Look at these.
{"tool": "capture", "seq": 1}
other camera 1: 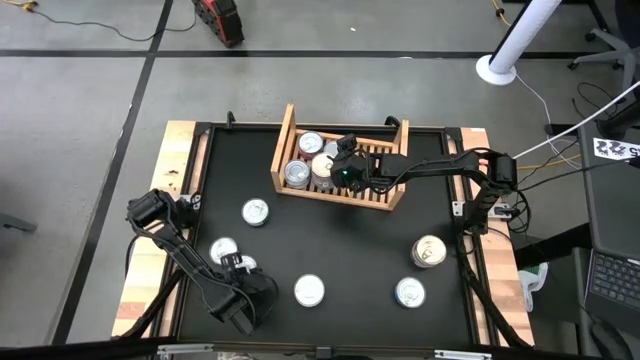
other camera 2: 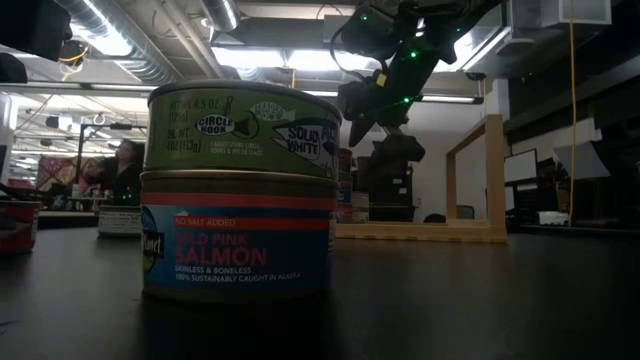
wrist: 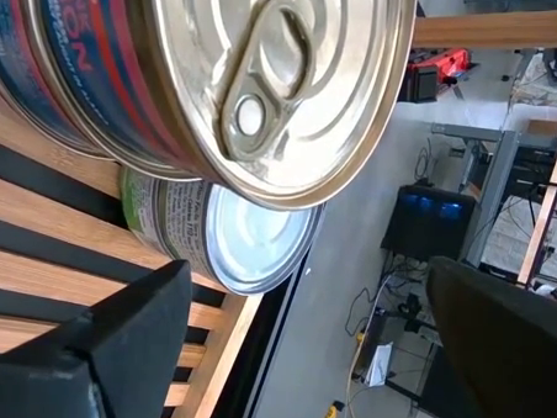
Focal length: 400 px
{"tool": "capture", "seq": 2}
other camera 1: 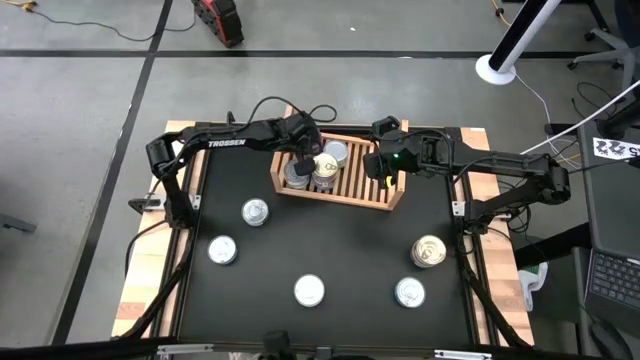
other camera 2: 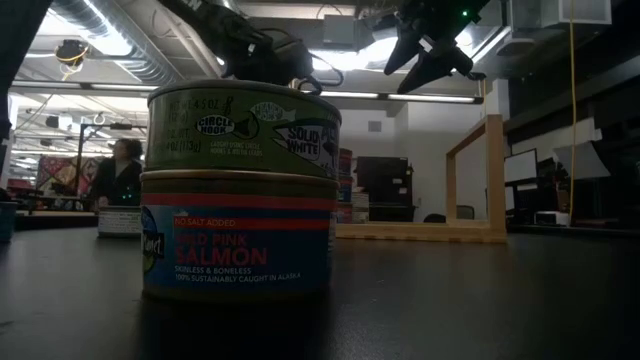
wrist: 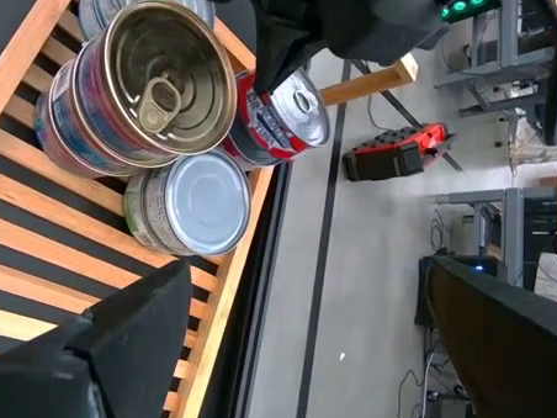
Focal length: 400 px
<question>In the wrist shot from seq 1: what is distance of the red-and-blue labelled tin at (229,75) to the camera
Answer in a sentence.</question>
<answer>It's about 0.07 metres away.</answer>
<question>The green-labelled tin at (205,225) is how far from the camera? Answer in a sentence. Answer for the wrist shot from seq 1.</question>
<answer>That's 0.16 metres.</answer>
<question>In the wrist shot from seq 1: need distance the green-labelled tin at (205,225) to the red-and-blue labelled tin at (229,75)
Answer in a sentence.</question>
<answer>The distance is about 0.09 metres.</answer>
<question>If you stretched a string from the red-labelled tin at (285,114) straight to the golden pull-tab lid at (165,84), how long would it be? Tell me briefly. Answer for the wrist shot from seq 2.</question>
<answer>Roughly 0.12 metres in a straight line.</answer>
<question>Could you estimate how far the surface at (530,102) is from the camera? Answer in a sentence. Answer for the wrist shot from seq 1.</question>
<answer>The surface at (530,102) sits about 3.89 metres away.</answer>
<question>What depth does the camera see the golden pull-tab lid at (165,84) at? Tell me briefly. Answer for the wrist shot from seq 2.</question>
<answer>0.22 metres, roughly.</answer>
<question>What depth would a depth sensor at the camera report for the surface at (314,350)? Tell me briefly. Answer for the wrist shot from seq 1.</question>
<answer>Approximately 2.28 metres.</answer>
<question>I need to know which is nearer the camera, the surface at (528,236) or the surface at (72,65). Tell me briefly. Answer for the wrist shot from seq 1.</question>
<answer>Should be the surface at (72,65).</answer>
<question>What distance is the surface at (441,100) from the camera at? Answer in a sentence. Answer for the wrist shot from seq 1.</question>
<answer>It's 2.89 metres away.</answer>
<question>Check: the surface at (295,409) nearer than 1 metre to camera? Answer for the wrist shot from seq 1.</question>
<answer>no</answer>
